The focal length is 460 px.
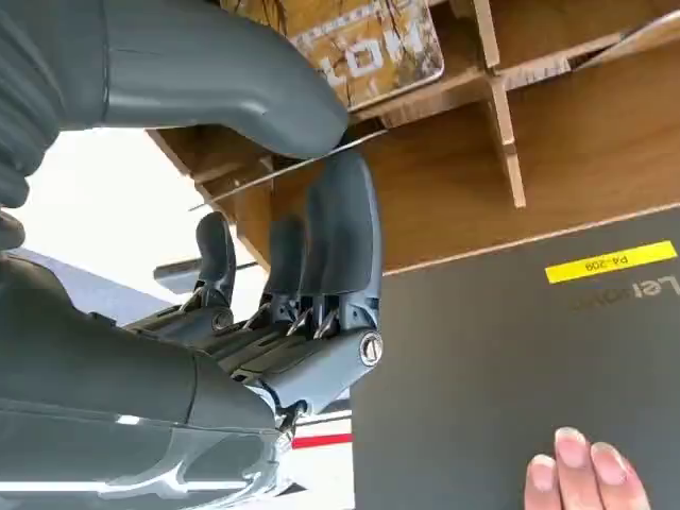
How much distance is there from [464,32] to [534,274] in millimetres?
201

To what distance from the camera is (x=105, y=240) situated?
41.4 cm

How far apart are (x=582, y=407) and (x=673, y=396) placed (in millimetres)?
41

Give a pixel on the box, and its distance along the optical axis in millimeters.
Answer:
[633, 117], 163 millimeters

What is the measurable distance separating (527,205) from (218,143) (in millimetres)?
111

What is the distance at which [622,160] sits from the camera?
157 mm

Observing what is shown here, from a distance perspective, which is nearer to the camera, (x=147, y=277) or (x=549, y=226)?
(x=549, y=226)

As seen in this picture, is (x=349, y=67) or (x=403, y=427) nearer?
(x=349, y=67)

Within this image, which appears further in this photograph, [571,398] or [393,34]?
[571,398]

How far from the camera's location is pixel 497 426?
0.826 ft

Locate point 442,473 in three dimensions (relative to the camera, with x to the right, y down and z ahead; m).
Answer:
(0.056, 0.119, 0.249)

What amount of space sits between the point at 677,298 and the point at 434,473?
166 millimetres

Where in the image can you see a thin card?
[357,142]

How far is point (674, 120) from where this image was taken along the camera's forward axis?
157mm

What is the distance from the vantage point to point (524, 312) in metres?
0.28

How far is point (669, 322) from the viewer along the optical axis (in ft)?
0.81

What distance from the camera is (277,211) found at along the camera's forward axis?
0.20 m

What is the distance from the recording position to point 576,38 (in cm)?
12.2

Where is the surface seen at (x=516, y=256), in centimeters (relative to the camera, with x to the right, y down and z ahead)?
(12.0, 0.1, 31.2)
